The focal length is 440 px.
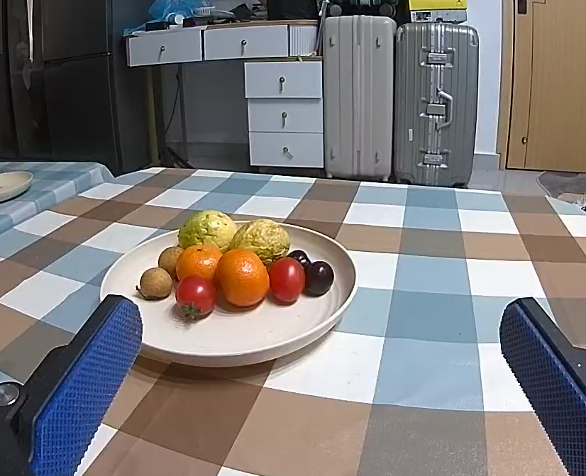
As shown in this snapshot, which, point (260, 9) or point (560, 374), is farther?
point (260, 9)

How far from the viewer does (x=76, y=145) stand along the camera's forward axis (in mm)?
2551

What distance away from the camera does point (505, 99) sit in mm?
2617

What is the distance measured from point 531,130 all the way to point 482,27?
80.5 cm

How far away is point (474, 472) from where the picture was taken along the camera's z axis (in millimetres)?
194

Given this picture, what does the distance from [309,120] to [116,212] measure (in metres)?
1.73

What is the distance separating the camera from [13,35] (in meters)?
2.43

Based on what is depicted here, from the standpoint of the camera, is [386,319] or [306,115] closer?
[386,319]

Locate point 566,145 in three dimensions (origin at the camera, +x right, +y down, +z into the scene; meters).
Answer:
(1.959, -0.612, 2.633)

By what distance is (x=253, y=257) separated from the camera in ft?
1.11

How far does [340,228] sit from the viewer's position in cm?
49.0

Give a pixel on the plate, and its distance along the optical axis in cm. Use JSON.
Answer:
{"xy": [273, 347], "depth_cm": 26.5}

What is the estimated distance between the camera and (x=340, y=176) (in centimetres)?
225.0

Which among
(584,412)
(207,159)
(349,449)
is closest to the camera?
(584,412)

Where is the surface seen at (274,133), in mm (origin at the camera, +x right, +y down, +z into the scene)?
(-97, -541, 2229)

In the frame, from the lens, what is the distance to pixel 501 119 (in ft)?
8.80

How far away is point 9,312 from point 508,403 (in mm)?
401

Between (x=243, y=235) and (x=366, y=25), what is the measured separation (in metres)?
1.86
